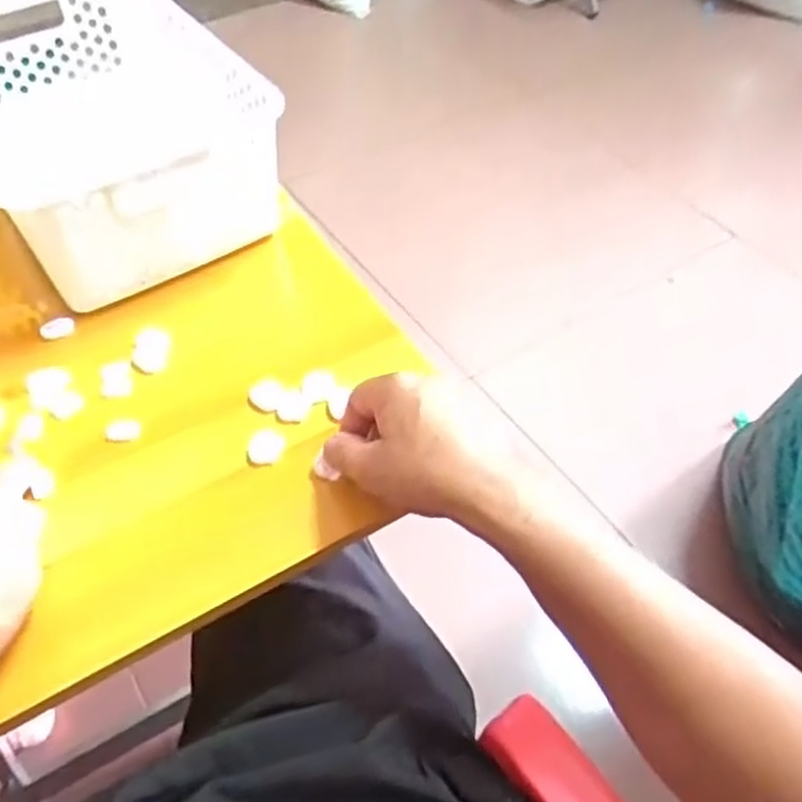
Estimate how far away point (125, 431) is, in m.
0.506
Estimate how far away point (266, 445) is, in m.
0.502
